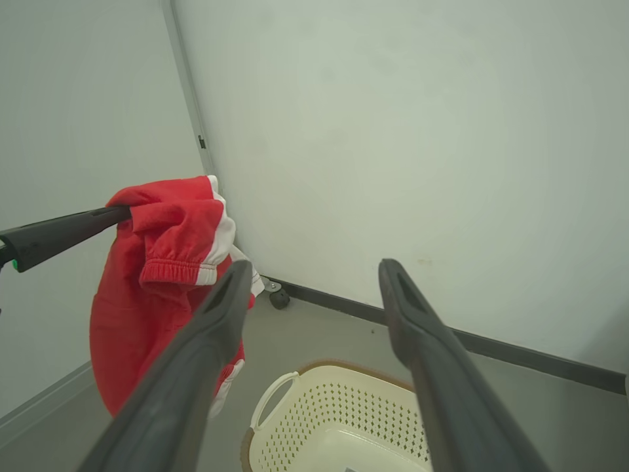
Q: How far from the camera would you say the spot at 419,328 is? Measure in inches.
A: Approx. 3.3 in.
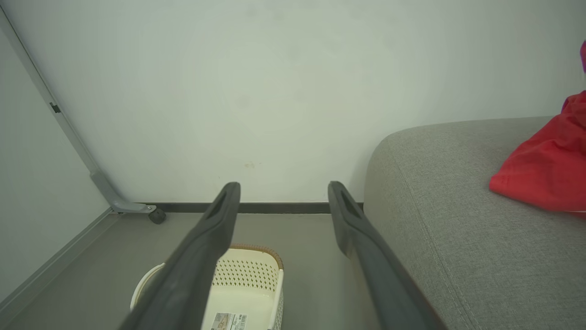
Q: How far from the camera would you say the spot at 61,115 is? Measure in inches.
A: Approx. 29.6 in.
